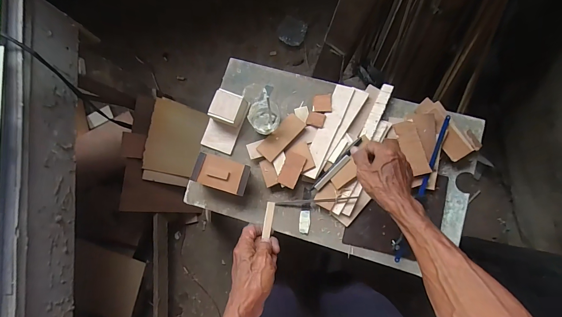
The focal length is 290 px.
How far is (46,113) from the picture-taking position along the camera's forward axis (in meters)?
0.627

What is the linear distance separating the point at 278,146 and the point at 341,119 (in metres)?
0.145

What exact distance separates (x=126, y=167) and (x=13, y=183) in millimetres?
424

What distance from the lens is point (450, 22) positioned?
0.836m

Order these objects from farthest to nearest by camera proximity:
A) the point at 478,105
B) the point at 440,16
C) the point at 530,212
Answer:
the point at 478,105, the point at 530,212, the point at 440,16

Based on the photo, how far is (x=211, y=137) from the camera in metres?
0.649

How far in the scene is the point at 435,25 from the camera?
0.826m

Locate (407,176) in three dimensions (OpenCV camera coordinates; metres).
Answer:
(0.195, 0.028, 0.447)

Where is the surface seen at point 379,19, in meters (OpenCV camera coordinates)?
(0.344, -0.483, 1.014)

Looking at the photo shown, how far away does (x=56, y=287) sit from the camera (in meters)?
0.606

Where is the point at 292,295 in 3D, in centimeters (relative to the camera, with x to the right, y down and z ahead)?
(2.7, 32.8, 69.7)

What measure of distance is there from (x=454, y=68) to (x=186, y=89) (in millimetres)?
1005

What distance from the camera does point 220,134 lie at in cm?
64.9

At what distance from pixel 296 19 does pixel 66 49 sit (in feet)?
2.705

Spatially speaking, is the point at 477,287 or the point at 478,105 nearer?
the point at 477,287

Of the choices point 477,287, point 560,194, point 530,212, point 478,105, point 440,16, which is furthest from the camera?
point 478,105

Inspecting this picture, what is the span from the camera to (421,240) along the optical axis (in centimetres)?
37.2

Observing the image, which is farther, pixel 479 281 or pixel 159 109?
pixel 159 109

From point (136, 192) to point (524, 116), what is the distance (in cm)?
133.3

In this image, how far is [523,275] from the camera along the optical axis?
26.61 inches

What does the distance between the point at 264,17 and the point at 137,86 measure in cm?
63.4

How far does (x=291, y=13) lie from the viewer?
1271mm

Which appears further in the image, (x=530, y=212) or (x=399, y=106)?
(x=530, y=212)
